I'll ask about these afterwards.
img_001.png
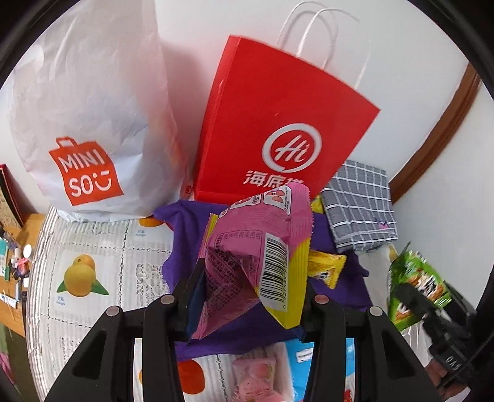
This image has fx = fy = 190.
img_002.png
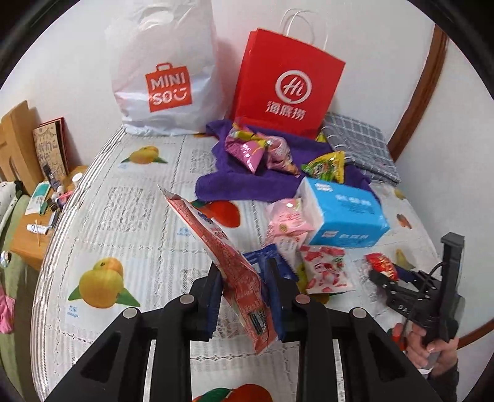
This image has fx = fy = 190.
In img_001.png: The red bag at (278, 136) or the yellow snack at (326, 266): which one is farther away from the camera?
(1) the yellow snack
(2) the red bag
(1)
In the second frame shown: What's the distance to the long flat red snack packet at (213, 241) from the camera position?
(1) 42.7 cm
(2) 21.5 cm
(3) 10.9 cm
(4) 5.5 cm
(3)
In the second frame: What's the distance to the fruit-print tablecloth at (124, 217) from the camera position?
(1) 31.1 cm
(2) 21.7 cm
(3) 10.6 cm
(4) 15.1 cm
(2)
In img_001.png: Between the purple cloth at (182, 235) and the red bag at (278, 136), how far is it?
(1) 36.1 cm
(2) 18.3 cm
(2)
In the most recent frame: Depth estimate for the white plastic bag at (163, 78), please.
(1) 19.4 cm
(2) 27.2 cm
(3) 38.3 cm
(2)
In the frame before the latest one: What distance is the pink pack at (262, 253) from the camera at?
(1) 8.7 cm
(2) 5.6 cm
(1)
